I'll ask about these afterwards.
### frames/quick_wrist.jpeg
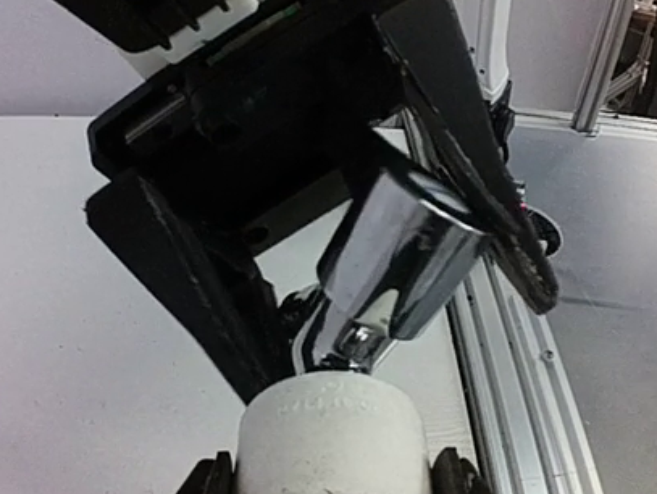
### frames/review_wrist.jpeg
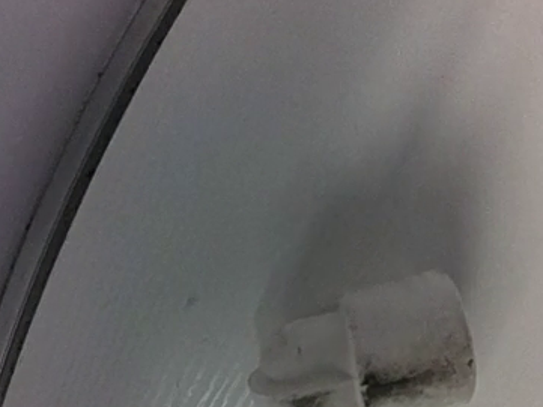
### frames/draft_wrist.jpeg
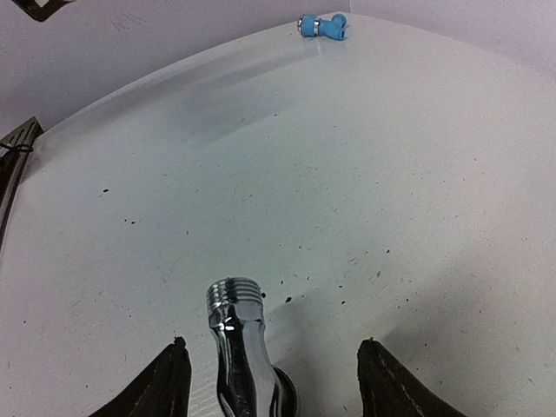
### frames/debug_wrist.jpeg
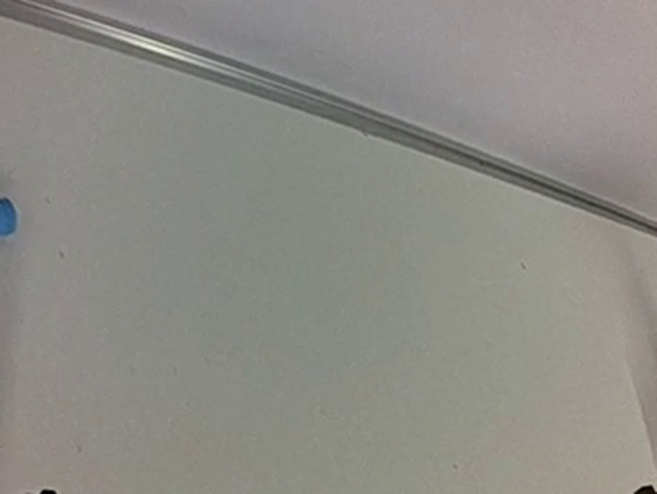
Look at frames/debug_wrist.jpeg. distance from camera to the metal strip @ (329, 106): 0.570 meters
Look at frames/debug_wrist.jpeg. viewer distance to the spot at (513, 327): 0.540 meters
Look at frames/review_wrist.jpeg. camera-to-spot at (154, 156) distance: 0.160 meters
